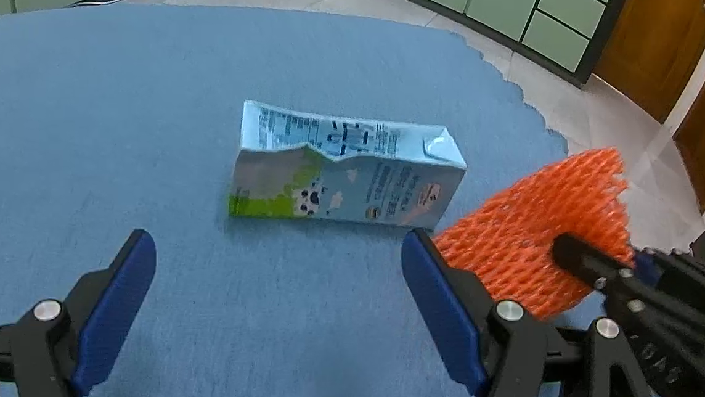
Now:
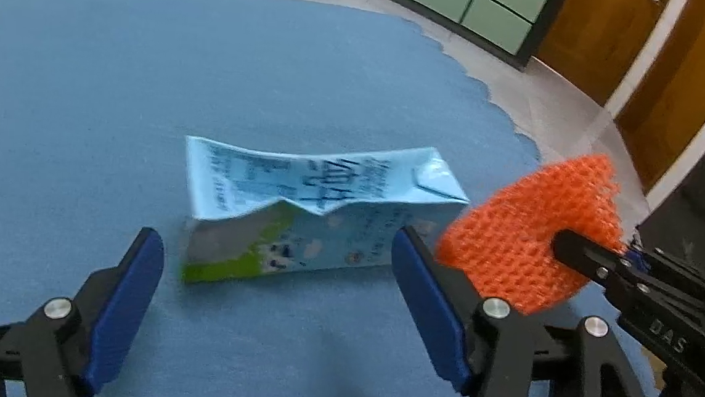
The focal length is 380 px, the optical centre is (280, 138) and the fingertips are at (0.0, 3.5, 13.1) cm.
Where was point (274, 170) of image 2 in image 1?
[305, 126]
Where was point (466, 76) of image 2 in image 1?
[503, 80]
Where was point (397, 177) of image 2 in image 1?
[408, 144]
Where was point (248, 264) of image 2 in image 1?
[283, 205]
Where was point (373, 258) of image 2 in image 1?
[389, 216]
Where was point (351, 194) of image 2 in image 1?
[366, 151]
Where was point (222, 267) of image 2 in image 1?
[262, 204]
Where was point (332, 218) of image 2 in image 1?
[350, 171]
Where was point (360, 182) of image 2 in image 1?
[374, 144]
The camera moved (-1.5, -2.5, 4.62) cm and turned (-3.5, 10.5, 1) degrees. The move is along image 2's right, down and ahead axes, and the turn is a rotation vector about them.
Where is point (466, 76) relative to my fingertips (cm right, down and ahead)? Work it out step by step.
Same point in image 1: (503, 80)
Lens distortion: too large to triangulate
Estimated depth ≈ 31.6 cm
Right of the camera ≈ 17.2 cm
Down from the camera ≈ -5.7 cm
Offset = (right, down, depth) − fingertips = (17.2, -5.7, 31.6) − (0.0, 3.5, 13.1) = (17.2, -9.2, 18.5) cm
Between the fingers? no
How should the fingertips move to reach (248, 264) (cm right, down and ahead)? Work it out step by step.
Same point in image 1: (283, 205)
Lens distortion: small
Corrected for the turn = (283, 205) rotated by (3.5, -10.5, -1) degrees = (214, 183)
Disparity in y = 183 − 264 = -81 px
Pixels from centre = 183 − 138 = 45 px
Depth = (focal length × move down − pixels from centre × move ahead) ÷ disparity = (380 × (-2.5) − 45 × 4.62) ÷ (-81) = (-950 − 207.9) ÷ (-81) = -1157.9 ÷ (-81) = 14.3 cm
Right of the camera ≈ -1.2 cm
Down from the camera ≈ 5.0 cm
Offset = (right, down, depth) − fingertips = (-1.2, 5.0, 14.3) − (0.0, 3.5, 13.1) = (-1.2, 1.5, 1.2) cm
Between the fingers? maybe
